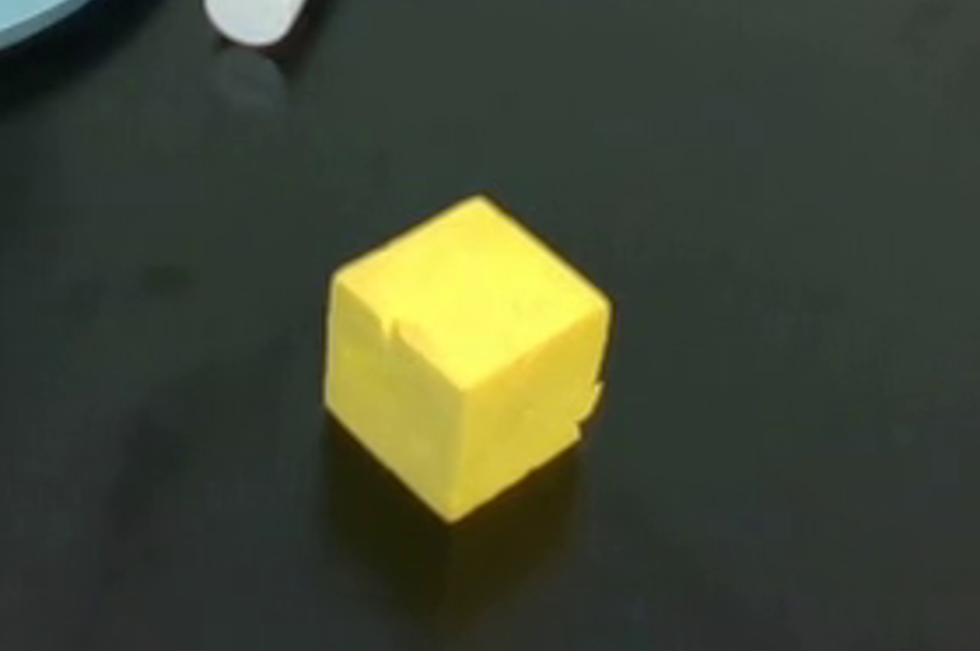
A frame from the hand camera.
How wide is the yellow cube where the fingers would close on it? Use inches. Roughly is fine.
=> 2 inches
